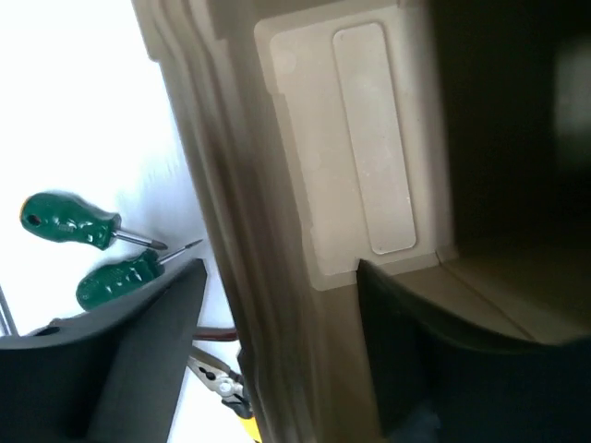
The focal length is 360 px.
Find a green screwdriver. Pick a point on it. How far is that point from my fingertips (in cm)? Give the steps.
Where the fingertips would meet: at (280, 267), depth: about 14.9 cm
Green screwdriver: at (109, 281), depth: about 25.7 cm
Ahead = object depth - fingertip depth = 25.7 - 14.9 = 10.8 cm
Right of the fingertips: about -12.7 cm
Down from the fingertips: about 2.3 cm
Distance = sqrt(ahead^2 + right^2 + down^2) = sqrt(10.8^2 + (-12.7)^2 + 2.3^2) = 16.8 cm
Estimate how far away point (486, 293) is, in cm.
21.7
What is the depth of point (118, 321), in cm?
8.3
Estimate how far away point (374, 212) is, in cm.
27.2
